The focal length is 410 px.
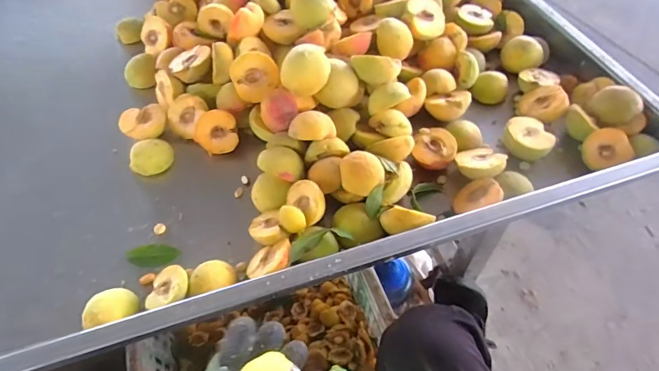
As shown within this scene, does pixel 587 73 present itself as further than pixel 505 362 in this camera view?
No

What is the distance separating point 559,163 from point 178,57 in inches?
23.50

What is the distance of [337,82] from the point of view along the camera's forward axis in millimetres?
561

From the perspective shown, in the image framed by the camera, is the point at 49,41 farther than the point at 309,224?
Yes

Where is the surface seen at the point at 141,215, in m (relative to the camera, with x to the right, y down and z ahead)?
(-0.251, 0.041, 0.547)

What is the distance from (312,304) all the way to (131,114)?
44.5 cm

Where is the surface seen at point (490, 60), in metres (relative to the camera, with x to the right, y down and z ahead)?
(0.287, -0.222, 0.727)

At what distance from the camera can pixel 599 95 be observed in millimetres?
583

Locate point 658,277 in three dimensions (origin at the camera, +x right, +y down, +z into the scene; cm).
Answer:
(71.6, 20.1, 89.2)

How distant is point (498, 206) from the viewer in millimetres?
466

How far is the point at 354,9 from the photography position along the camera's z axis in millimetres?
680

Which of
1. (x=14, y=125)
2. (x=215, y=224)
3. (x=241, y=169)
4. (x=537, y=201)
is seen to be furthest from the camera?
(x=14, y=125)

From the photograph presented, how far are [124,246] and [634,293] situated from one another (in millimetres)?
981

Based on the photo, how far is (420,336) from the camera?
403 millimetres

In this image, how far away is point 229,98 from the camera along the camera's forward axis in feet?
1.962

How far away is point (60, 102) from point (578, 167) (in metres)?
0.827

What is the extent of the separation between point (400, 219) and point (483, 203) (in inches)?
4.19

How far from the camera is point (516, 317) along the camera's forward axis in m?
0.850

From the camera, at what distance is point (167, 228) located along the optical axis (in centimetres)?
53.0

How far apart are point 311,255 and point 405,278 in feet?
0.937

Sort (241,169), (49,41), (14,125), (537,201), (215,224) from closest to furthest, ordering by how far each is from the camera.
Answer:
(537,201)
(215,224)
(241,169)
(14,125)
(49,41)

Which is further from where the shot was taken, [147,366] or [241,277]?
[147,366]

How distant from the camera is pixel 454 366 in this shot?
0.385 m
